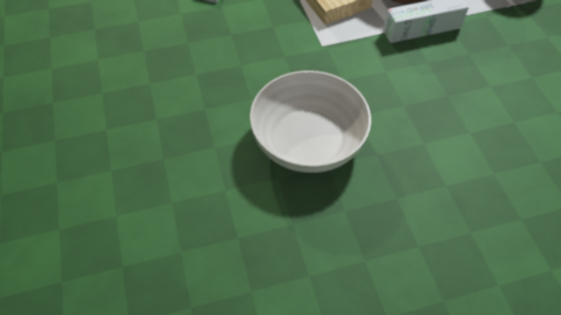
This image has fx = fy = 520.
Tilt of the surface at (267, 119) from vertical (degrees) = 51
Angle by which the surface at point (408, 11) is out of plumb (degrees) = 90
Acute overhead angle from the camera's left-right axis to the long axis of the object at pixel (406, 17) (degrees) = 16
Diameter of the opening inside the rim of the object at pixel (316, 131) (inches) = 3.9
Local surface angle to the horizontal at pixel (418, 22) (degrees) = 89
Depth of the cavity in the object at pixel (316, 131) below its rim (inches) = 1.2
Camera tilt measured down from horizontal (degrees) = 56
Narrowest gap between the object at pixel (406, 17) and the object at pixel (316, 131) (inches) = 3.9
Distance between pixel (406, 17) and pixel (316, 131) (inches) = 6.1
